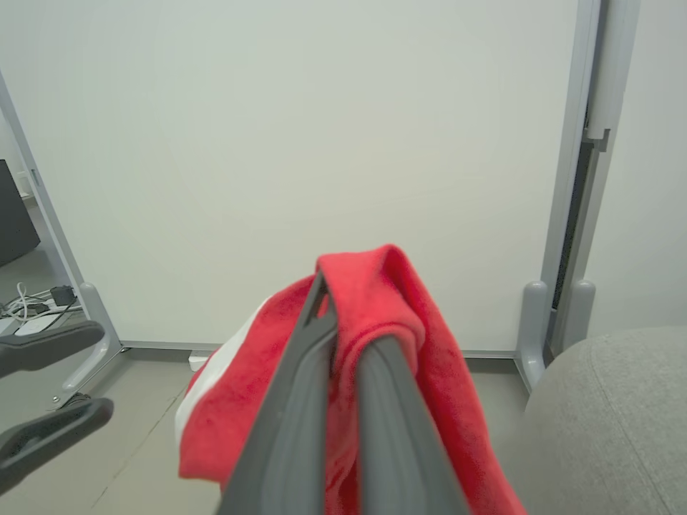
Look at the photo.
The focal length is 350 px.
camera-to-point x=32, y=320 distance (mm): 1111
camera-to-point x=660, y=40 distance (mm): 443
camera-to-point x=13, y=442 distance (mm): 98
